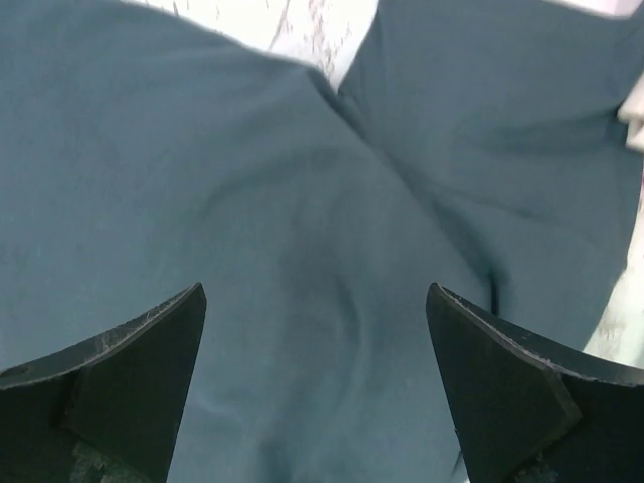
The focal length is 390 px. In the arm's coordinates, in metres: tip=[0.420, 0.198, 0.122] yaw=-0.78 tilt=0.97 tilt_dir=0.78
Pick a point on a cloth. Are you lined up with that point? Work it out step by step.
Cloth: pixel (175, 158)
Going straight down, the gripper lands at: (314, 291)
Gap right in the image ≈ -0.091 m
Gap up in the image ≈ 0.087 m
Image right, in the arm's axes = (cos(yaw), sin(yaw)) = (cos(-0.78), sin(-0.78)) = (0.711, -0.703)
Image up, in the arm's axes = (-sin(yaw), cos(yaw)) = (0.703, 0.711)
Move = gap right · image right + gap up · image up = -0.091 · (0.711, -0.703) + 0.087 · (0.703, 0.711) = (-0.004, 0.126) m
Target = tip + move = (0.420, 0.198) + (-0.004, 0.126) = (0.416, 0.324) m
Distance to move = √((-0.004)² + 0.126²) = 0.126 m
Lined up (within 0.02 m)? 0.126 ≥ 0.02, so no
